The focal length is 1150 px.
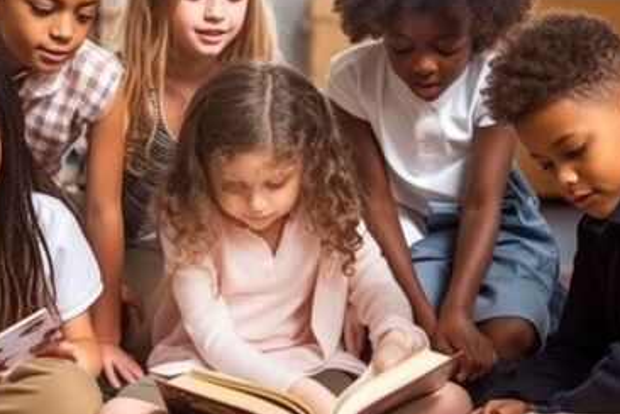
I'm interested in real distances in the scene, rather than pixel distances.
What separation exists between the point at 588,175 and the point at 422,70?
440 mm

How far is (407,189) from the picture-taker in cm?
161

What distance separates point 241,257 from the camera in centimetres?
130

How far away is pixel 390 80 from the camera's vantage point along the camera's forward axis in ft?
5.17

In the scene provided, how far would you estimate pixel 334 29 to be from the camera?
4.25 meters

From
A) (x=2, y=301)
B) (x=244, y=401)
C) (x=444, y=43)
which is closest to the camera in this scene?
(x=244, y=401)

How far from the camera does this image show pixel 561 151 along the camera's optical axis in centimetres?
105

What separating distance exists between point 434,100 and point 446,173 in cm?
11

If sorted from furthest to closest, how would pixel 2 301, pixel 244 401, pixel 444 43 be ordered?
1. pixel 444 43
2. pixel 2 301
3. pixel 244 401

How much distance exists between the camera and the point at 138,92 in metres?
1.65

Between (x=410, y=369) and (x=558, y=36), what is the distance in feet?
1.10

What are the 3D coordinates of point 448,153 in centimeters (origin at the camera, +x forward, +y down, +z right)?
(158, -7, 19)

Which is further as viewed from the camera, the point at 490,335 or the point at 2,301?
the point at 490,335

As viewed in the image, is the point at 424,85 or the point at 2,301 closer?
the point at 2,301

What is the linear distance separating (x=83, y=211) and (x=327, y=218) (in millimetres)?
502

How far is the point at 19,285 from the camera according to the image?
46.4 inches

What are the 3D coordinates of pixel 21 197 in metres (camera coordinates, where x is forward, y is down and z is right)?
(1.18, -0.01, -0.30)

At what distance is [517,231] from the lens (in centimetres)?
167

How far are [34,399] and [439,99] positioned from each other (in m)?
0.70

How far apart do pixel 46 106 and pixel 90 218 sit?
0.16 meters

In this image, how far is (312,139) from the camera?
130 centimetres

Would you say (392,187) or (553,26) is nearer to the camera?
(553,26)

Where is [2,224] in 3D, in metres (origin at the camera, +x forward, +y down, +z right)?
(1.17, 0.02, -0.31)
